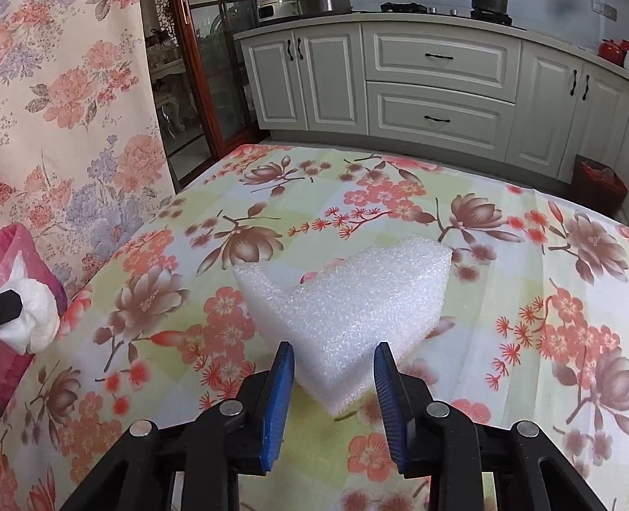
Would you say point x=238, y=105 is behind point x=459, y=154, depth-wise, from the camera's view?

Yes.

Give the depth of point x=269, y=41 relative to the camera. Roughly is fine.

Roughly 54 in.

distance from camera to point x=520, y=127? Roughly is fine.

Roughly 42 in.

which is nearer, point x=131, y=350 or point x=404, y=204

Point x=131, y=350.

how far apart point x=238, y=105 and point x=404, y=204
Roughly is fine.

Roughly 82 in.

